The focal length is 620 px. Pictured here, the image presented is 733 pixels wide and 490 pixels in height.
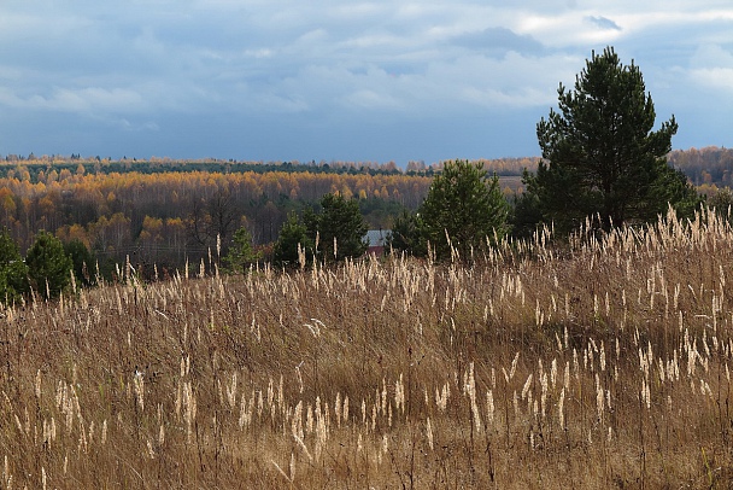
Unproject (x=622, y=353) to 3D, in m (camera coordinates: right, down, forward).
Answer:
(2.41, 1.02, 5.79)

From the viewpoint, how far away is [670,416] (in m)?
4.34

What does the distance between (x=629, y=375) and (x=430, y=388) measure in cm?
167

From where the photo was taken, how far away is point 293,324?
21.7 ft

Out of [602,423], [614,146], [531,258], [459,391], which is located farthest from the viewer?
[614,146]

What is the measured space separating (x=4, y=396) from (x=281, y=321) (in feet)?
8.43

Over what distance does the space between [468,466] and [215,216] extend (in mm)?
64769

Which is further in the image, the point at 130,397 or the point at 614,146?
the point at 614,146

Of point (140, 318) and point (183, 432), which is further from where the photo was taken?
point (140, 318)

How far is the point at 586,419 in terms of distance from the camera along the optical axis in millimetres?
4477

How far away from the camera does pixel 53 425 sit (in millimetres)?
3631

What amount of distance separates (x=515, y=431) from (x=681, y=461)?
107cm

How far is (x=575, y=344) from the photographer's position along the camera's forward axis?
6.07 meters

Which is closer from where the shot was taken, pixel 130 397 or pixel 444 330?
pixel 130 397

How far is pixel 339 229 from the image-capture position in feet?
127

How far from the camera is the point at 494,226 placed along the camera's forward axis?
22.4 meters

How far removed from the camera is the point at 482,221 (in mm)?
21859

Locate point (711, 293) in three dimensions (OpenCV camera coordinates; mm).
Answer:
(3764, 532, 6703)

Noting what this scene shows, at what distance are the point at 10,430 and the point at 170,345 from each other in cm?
193

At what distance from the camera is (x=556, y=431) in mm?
4328

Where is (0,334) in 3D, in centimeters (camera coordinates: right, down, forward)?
(-442, 109, 744)

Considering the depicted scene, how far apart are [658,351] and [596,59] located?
1668 cm

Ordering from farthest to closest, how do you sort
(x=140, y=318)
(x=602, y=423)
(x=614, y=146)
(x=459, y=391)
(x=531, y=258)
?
(x=614, y=146) → (x=531, y=258) → (x=140, y=318) → (x=459, y=391) → (x=602, y=423)
